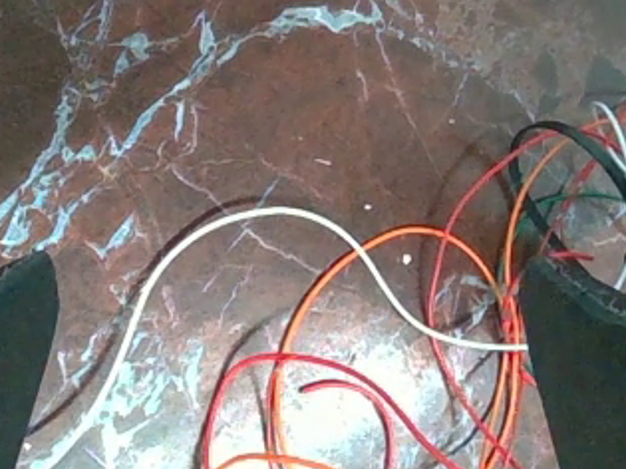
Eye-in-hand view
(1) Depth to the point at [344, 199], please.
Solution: Estimated at 27.1 centimeters.
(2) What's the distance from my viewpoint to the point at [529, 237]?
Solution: About 31.0 centimeters.
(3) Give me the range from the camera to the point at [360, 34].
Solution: About 27.2 centimeters from the camera.
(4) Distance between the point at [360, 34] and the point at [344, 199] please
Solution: Close to 5.9 centimeters.
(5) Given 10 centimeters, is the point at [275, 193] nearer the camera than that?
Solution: No.
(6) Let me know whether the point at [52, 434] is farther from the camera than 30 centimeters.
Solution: No.
